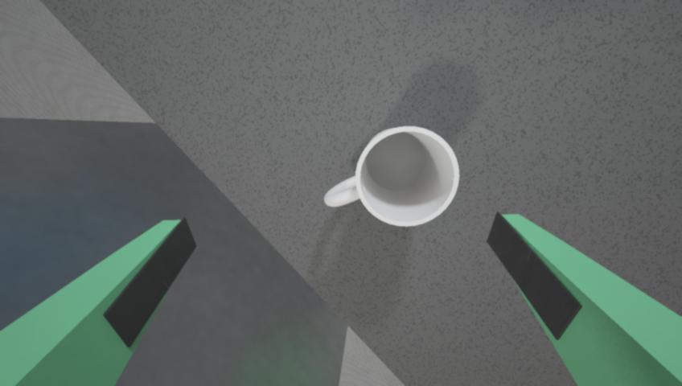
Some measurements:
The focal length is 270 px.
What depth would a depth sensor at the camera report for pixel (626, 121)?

25.0 cm.

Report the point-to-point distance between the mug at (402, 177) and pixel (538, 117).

14.0 cm.

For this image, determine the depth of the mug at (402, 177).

28.5 cm.

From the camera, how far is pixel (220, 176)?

31.6 cm.

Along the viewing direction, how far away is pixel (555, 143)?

26.2 cm.

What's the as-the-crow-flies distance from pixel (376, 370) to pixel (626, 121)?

146.0 cm.

